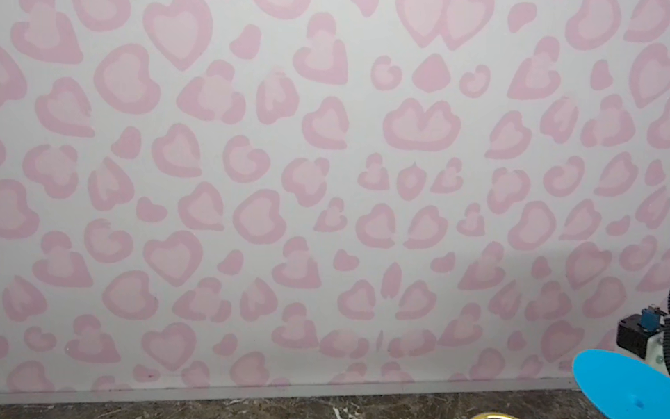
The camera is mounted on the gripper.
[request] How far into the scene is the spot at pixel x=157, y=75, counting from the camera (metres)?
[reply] around 0.494 m
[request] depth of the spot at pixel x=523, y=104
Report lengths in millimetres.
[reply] around 624 mm
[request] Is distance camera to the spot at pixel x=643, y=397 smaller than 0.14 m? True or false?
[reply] false
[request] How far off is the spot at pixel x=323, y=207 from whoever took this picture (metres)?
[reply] around 0.610 m
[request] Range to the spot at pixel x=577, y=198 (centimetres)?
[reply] around 70.1 cm
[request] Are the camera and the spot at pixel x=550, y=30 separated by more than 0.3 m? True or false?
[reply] true
